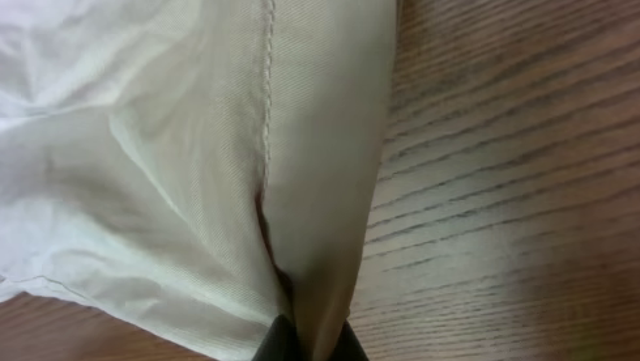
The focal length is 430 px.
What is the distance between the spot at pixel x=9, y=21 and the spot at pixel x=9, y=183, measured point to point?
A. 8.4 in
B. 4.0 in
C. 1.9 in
B
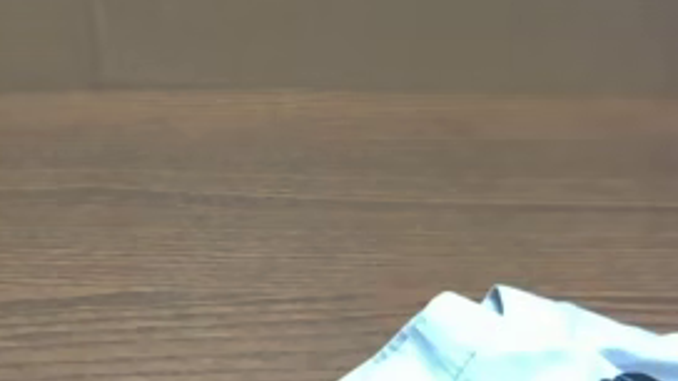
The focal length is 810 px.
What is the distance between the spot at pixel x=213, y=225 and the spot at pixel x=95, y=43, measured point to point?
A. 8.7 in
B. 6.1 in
A
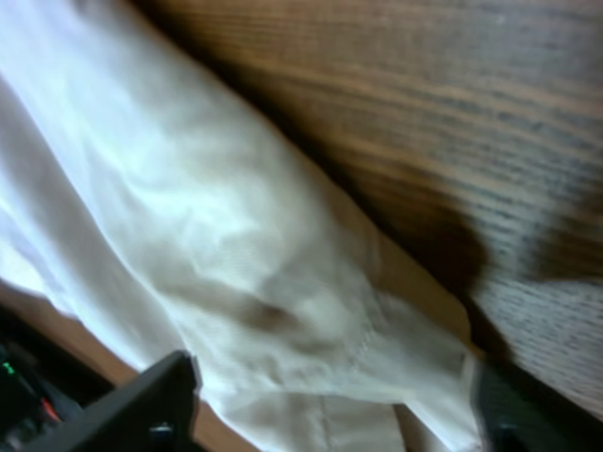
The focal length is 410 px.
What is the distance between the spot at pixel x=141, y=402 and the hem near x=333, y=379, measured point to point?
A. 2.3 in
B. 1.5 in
A
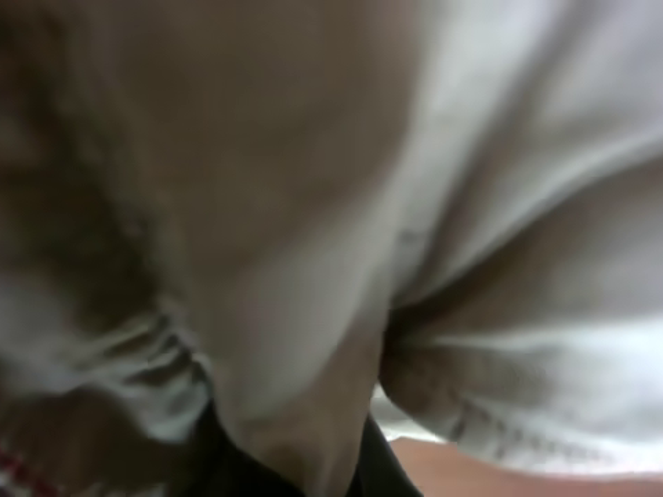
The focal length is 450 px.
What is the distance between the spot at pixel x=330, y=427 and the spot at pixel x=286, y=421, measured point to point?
0.3 in.
